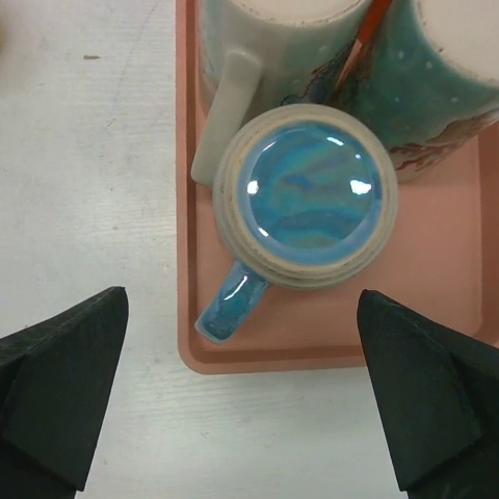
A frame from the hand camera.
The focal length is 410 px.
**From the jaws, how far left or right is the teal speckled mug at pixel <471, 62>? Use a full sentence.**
For the fingers to line up with the teal speckled mug at pixel <471, 62>, the hand should shift 3.5 inches to the right.

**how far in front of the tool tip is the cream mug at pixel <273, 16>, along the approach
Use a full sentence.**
The remaining forward travel before the fingers are even with the cream mug at pixel <273, 16> is 3.4 inches.

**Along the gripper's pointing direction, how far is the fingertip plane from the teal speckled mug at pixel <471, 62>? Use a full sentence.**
Measured along the approach axis, the fingertips are short of the teal speckled mug at pixel <471, 62> by 3.0 inches.

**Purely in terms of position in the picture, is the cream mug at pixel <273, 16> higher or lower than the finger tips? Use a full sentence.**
In the picture, the cream mug at pixel <273, 16> appears higher than the finger tips.

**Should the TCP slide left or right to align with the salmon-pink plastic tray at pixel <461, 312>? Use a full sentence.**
The lateral correction needed for the salmon-pink plastic tray at pixel <461, 312> is to the right.

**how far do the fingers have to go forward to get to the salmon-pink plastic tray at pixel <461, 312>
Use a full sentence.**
The approach-axis offset between the TCP and the salmon-pink plastic tray at pixel <461, 312> is 2.9 inches.

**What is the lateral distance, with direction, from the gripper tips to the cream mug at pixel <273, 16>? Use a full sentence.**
For the fingers to line up with the cream mug at pixel <273, 16>, the hand should shift 0.5 inches to the right.

